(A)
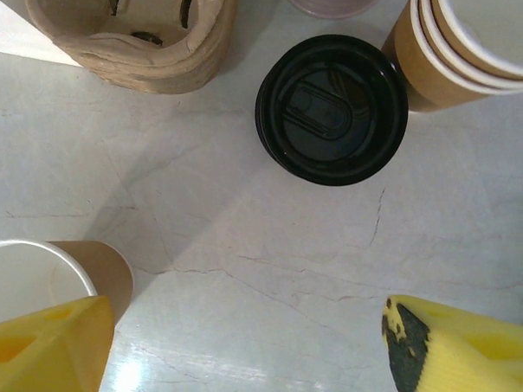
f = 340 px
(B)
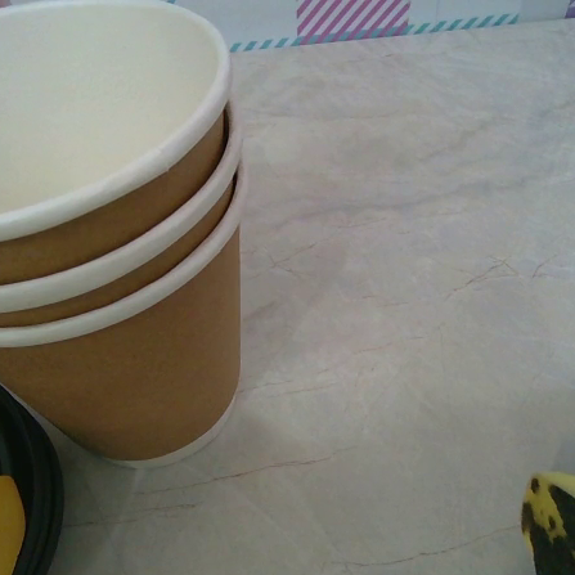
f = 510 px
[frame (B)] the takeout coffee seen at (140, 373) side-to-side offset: left 30 mm
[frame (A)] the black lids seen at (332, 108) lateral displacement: right 57 mm
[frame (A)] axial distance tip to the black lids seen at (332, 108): 157 mm
